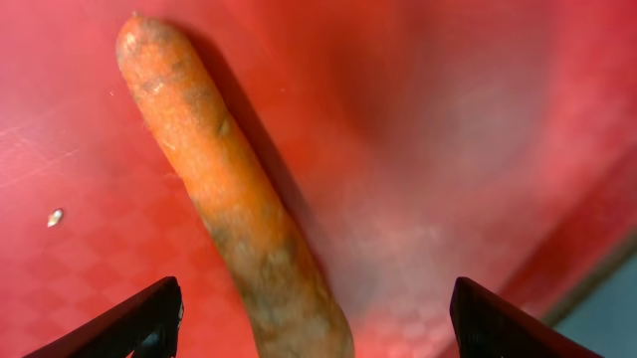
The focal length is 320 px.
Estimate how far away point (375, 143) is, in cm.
10.9
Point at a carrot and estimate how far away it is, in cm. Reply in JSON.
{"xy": [295, 313], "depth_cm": 10.3}
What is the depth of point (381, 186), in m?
0.119
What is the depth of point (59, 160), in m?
0.095
